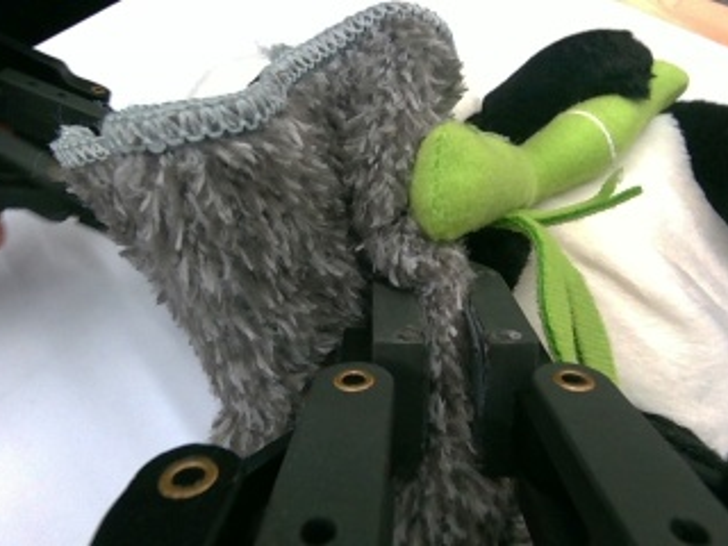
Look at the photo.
**I'd like to know the distance between the spot at (483, 485) and the spot at (39, 296). Report lengths in cm.**
27.6

**I'd like to know the distance between the spot at (249, 396) and the spot at (110, 262). Report lengths in cm.**
21.7

**I'd like to know the distance between the spot at (422, 265) and the spot at (160, 412). Report lengths in cm.**
18.2

**The spot at (39, 296) and the spot at (249, 396): which is further from the camera?**
spot at (39, 296)

**Estimate depth: the spot at (422, 265). Report lengths in cm.**
8.8

**Which has more distance from the camera: the spot at (483, 485) or the spot at (160, 412)?**
spot at (160, 412)

**Looking from the camera, how much further away is the spot at (110, 262) than the spot at (112, 437), in cm?**
5.3

